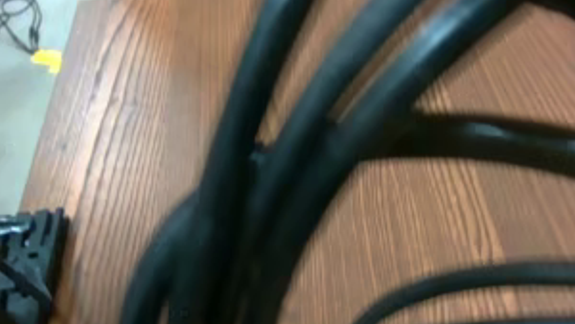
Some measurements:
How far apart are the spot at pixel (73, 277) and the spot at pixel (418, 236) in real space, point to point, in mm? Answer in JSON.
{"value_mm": 293}
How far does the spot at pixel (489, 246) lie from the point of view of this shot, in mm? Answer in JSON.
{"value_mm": 491}
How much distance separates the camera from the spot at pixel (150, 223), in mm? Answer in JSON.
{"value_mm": 553}
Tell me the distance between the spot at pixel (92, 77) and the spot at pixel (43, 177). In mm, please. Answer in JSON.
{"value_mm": 162}
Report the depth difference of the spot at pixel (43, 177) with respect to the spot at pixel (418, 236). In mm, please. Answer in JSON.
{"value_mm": 112}
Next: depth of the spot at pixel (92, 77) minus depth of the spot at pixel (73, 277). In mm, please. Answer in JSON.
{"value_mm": 210}
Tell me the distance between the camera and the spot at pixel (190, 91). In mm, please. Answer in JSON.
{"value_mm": 684}
